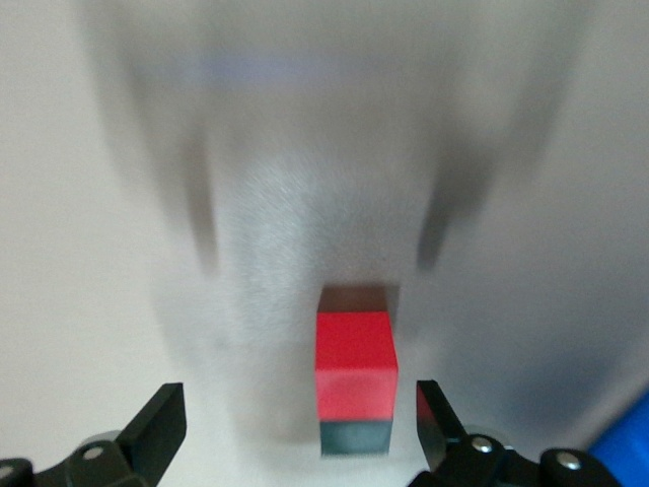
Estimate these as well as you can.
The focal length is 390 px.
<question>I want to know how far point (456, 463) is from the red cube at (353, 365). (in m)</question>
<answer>Looks like 0.070 metres.</answer>
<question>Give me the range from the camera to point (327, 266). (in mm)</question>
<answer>It's roughly 178 millimetres from the lens.</answer>
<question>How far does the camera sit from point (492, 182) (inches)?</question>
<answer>That's 6.2 inches.</answer>
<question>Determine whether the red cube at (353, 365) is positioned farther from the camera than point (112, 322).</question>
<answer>no</answer>
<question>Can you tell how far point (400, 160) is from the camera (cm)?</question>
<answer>15.0 centimetres, roughly.</answer>
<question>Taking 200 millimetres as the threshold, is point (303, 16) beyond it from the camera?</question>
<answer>no</answer>
